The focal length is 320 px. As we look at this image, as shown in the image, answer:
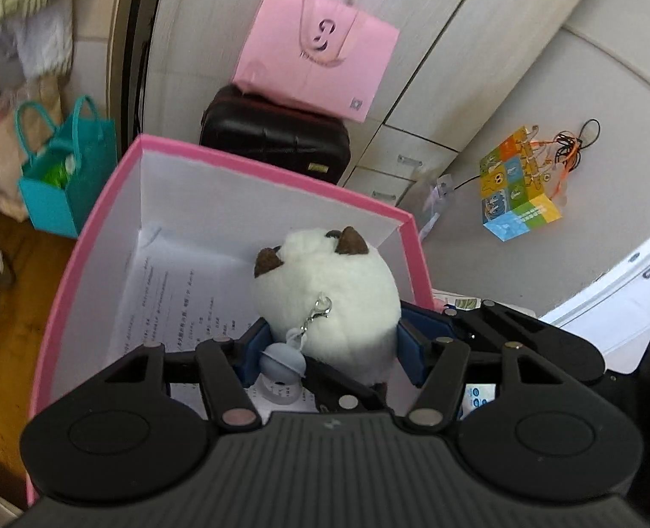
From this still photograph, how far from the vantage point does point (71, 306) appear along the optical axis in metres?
0.11

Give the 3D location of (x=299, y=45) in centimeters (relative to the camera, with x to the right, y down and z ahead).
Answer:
(-5.5, -46.1, 55.6)

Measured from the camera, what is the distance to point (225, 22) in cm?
55.9

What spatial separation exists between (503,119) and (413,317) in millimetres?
1021

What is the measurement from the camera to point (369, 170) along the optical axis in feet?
3.51

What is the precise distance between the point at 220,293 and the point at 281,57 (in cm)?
55.3

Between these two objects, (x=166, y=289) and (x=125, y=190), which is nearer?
(x=125, y=190)

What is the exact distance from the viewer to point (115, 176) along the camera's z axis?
0.466ft

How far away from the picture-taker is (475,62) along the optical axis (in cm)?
71.3

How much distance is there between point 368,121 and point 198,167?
2.688ft

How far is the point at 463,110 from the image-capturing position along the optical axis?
0.87 meters

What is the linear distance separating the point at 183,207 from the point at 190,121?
726mm

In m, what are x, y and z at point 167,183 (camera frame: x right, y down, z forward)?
(-0.109, -0.055, 0.197)

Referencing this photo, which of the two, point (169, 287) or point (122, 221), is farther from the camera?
point (169, 287)

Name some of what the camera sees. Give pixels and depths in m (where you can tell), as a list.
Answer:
- pink tote bag (318, 51): 0.572 m
- colourful cube box (519, 184): 0.676 m
- teal bag (66, 175)
- pink box (248, 166): 0.192 m
- black suitcase (280, 132): 0.645 m
- white plush cat (331, 295): 0.129 m

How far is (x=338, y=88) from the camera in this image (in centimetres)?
62.8

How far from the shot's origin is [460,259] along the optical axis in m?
1.00

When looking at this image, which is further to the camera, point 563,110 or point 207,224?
point 563,110
